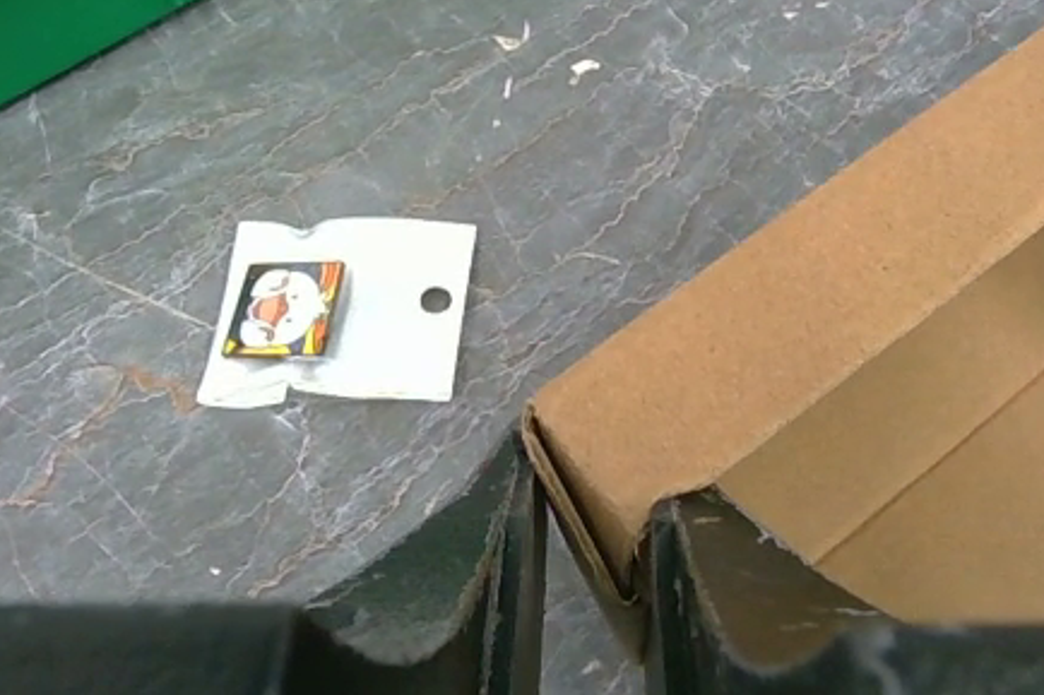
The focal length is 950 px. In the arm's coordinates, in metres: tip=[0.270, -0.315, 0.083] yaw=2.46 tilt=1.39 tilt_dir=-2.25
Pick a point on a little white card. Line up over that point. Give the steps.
Little white card: at (342, 313)
Spot straight below the gripper: (594, 445)
Gap right in the image ~ -0.065 m
Gap up in the image ~ 0.061 m
Image right, in the arm's axes = (cos(yaw), sin(yaw)) = (cos(2.46), sin(2.46)) = (-0.777, 0.630)
Image up, in the arm's axes = (-sin(yaw), cos(yaw)) = (-0.630, -0.777)
Move = gap right * image right + gap up * image up = -0.065 * (-0.777, 0.630) + 0.061 * (-0.630, -0.777) = (0.012, -0.088) m
Goal = tip + move = (0.270, -0.315) + (0.012, -0.088) = (0.282, -0.403) m
Distance to move = sqrt(0.012**2 + (-0.088)**2) = 0.089 m
Lined up before moving (within 0.02 m)? 0.089 >= 0.02, so no
